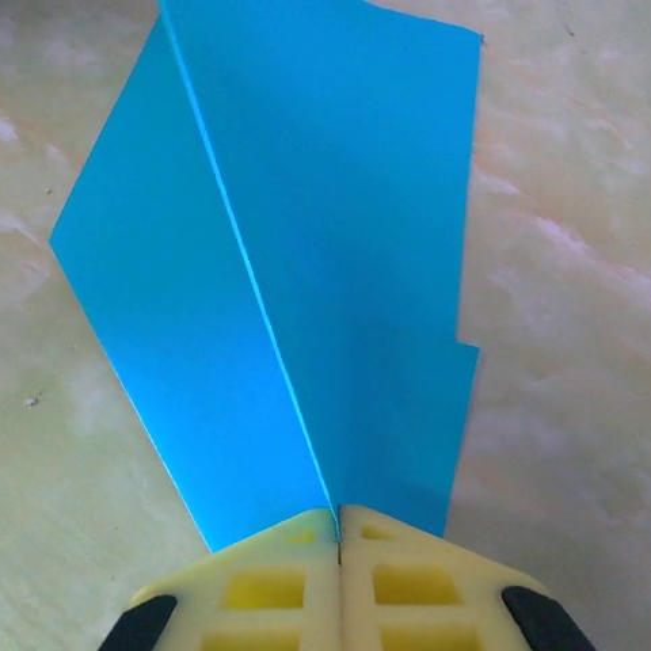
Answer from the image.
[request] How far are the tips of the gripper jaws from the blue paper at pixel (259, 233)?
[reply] Approximately 7.2 cm.
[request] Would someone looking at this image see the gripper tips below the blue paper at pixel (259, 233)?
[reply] Yes.
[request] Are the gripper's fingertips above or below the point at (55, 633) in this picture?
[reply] Above.
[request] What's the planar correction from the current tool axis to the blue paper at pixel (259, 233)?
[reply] 1.9 cm left, then 3.8 cm up.
